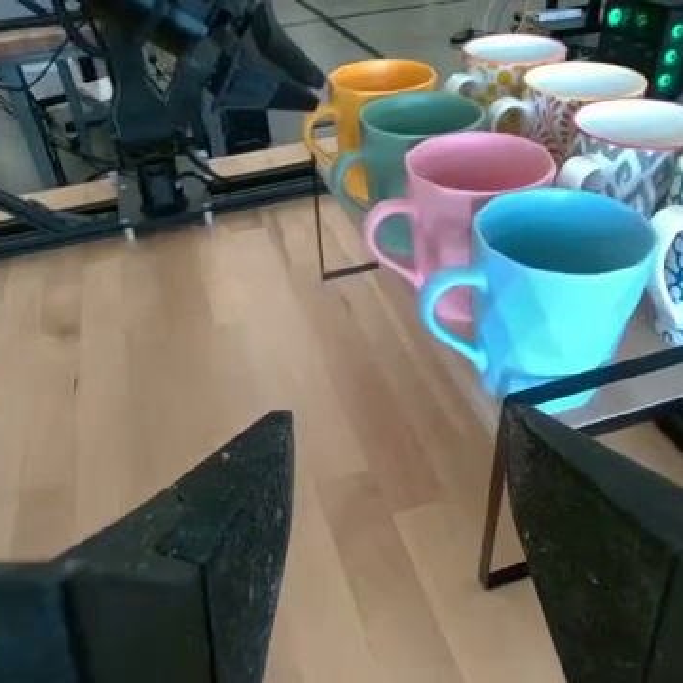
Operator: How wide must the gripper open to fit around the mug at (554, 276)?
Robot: 90 mm
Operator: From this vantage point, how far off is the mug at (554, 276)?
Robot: 280 mm
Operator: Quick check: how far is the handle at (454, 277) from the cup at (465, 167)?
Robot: 123 mm
